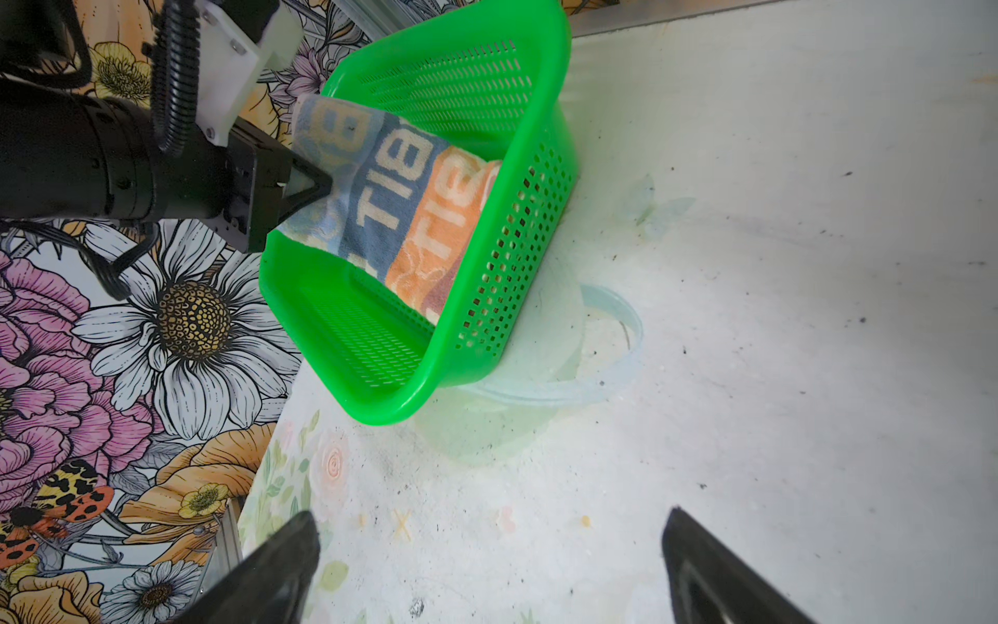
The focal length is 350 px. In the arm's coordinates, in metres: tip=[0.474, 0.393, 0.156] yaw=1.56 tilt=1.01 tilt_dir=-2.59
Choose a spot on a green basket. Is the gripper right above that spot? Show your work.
Green basket: pixel (469, 74)
Going straight down, the gripper lands at: (645, 491)
Gap right in the picture ~ -0.070 m
Gap up in the picture ~ 0.285 m
Picture right, in the arm's axes = (cos(yaw), sin(yaw)) = (cos(1.56), sin(1.56)) = (0.011, 1.000)
Picture up, in the arm's axes = (-sin(yaw), cos(yaw)) = (-1.000, 0.011)
Move = gap right * picture right + gap up * picture up = -0.070 * (0.011, 1.000) + 0.285 * (-1.000, 0.011) = (-0.286, -0.067) m
Target = tip + move = (0.474, 0.393) + (-0.286, -0.067) = (0.188, 0.326) m
Length of the move = sqrt((-0.286)**2 + (-0.067)**2) = 0.294 m
Lined up (within 0.02 m)? 0.294 >= 0.02, so no
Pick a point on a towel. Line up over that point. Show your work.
Towel: pixel (396, 217)
Going straight down, the gripper lands at: (645, 491)
Gap right in the picture ~ -0.155 m
Gap up in the picture ~ 0.200 m
Picture right, in the arm's axes = (cos(yaw), sin(yaw)) = (cos(1.56), sin(1.56)) = (0.011, 1.000)
Picture up, in the arm's axes = (-sin(yaw), cos(yaw)) = (-1.000, 0.011)
Move = gap right * picture right + gap up * picture up = -0.155 * (0.011, 1.000) + 0.200 * (-1.000, 0.011) = (-0.202, -0.153) m
Target = tip + move = (0.474, 0.393) + (-0.202, -0.153) = (0.272, 0.240) m
Length of the move = sqrt((-0.202)**2 + (-0.153)**2) = 0.253 m
Already lined up (within 0.02 m)? 0.253 >= 0.02, so no
